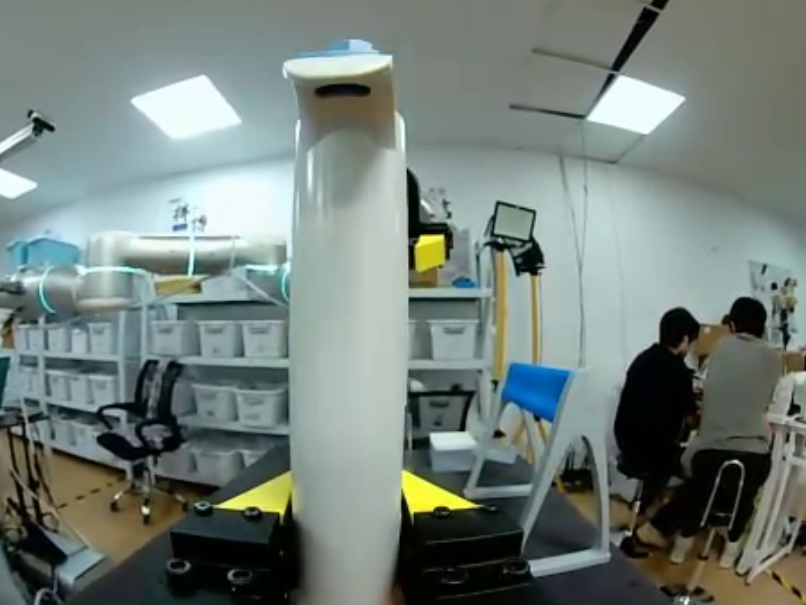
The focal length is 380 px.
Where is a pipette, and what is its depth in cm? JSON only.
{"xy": [346, 367], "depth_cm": 6.8}
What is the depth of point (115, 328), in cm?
249.7
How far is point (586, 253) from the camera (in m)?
2.50
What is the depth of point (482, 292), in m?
2.09
